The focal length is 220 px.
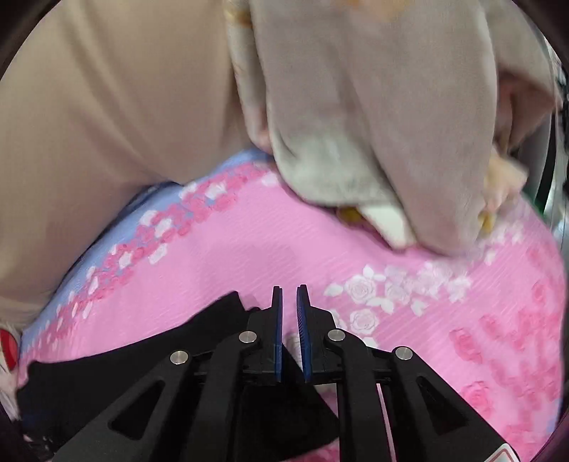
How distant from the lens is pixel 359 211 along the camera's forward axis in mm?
205

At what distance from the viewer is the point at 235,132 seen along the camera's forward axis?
13.05 inches

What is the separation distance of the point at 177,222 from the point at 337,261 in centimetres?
25.5

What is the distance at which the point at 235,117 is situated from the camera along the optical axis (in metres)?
0.31

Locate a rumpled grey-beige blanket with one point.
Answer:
(373, 124)

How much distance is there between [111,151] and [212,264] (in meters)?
0.28

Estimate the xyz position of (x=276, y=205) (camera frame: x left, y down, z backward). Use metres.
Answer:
(0.010, -0.039, -0.259)

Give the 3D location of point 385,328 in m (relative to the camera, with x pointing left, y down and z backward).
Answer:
(-0.069, 0.062, -0.131)

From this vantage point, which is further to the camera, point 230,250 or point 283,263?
point 230,250

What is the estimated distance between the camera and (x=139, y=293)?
24.3 centimetres

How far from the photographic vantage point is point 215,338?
0.16m

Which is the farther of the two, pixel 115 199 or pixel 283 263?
pixel 115 199

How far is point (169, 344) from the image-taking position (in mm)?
170

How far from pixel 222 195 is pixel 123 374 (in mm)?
275

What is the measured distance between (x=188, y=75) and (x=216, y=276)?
11.17 inches

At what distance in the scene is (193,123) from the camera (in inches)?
11.48

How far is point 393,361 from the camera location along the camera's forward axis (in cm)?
6.4

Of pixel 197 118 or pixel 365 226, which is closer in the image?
pixel 365 226
